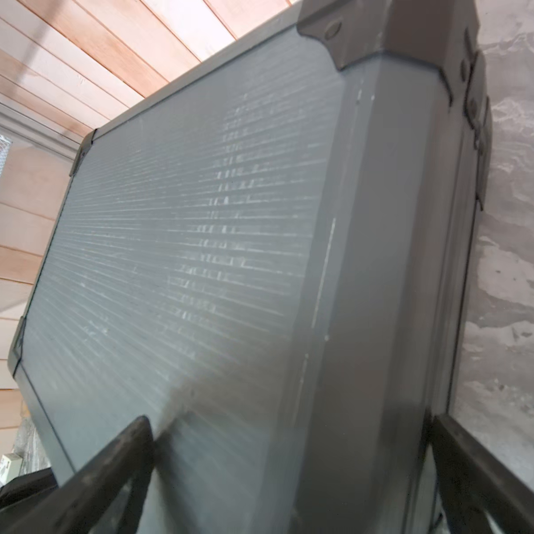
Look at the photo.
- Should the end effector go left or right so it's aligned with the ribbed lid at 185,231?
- Easy: left.
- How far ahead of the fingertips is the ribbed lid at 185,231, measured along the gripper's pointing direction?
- That'd be 51 mm.
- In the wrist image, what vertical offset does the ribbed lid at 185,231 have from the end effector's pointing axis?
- It's 45 mm up.
